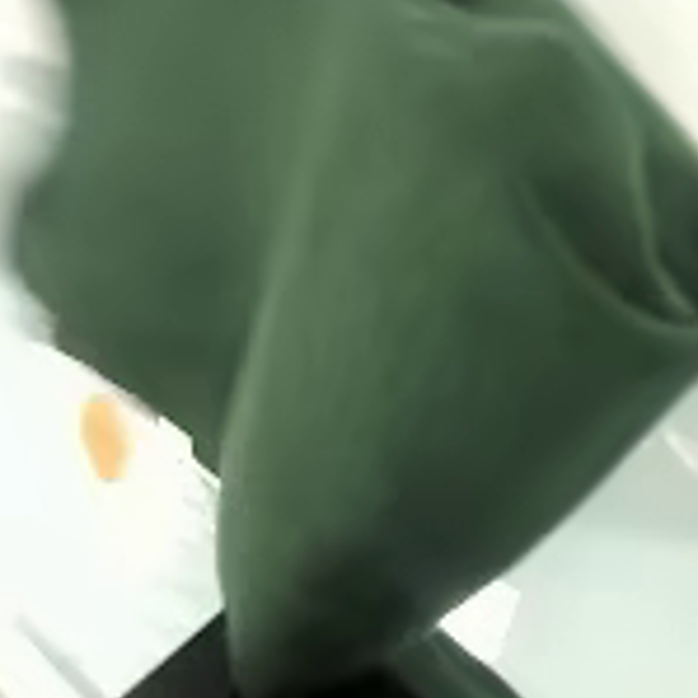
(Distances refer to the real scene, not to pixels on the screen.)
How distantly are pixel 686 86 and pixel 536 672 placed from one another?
165 mm

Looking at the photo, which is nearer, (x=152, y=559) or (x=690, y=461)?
(x=690, y=461)

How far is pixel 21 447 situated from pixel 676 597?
12.86 inches

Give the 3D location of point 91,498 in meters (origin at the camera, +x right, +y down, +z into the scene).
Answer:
(-0.114, 0.066, 0.465)

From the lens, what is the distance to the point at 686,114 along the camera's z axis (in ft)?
0.83

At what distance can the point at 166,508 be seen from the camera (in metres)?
0.43

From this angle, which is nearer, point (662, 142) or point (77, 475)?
point (662, 142)

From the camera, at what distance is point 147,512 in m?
0.44

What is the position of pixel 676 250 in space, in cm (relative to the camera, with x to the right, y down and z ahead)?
(7.6, -2.3, 26.0)

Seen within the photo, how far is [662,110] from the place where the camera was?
10.12 inches

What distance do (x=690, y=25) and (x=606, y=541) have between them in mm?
128

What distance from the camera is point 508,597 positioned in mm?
316

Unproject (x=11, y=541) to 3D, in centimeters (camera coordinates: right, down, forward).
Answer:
(-17.0, 9.7, 52.6)

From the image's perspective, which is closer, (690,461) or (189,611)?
(690,461)

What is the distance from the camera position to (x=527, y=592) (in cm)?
31.1

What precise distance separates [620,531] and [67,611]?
306mm

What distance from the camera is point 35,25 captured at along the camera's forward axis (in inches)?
16.92

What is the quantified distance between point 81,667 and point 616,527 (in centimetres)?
30.9

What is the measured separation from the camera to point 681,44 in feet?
0.82

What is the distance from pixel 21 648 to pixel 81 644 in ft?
0.21

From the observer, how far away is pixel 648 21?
0.25 metres
